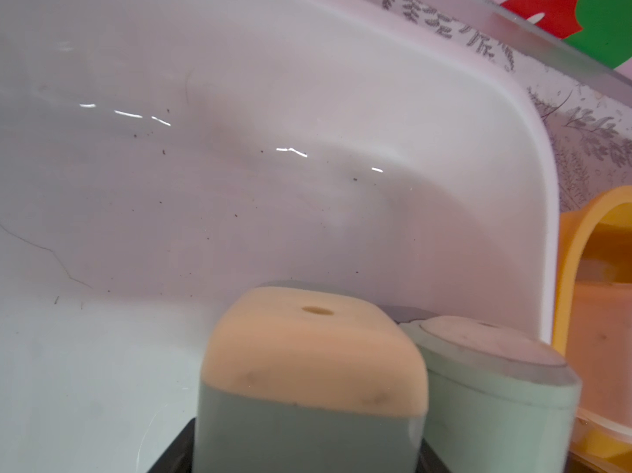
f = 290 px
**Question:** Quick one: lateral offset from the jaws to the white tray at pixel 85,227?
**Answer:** 9.2cm left

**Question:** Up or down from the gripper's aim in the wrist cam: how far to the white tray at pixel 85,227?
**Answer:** 4.3cm up

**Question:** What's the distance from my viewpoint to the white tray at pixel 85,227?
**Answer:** 12.5cm

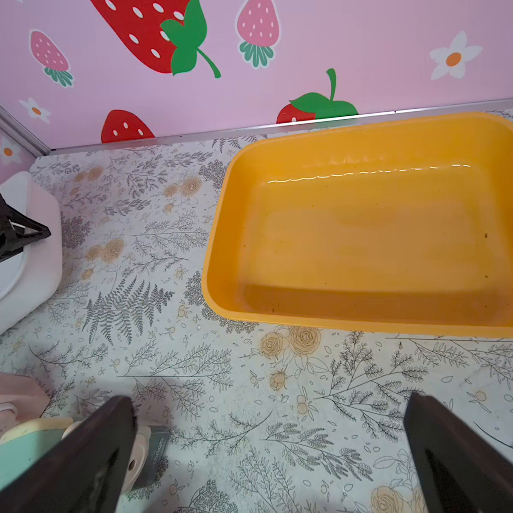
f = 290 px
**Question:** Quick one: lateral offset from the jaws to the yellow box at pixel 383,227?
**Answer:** 15.0cm right

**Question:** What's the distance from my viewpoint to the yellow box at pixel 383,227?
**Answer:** 38.5cm

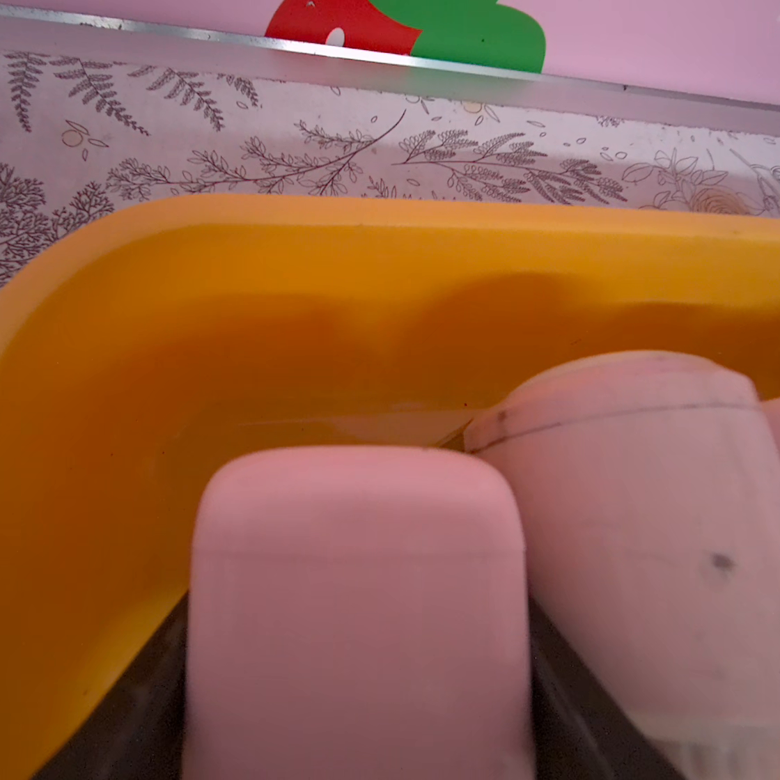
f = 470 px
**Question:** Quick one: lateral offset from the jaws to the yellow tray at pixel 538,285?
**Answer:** 5.5cm right

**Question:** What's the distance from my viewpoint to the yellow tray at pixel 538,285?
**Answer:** 13.8cm

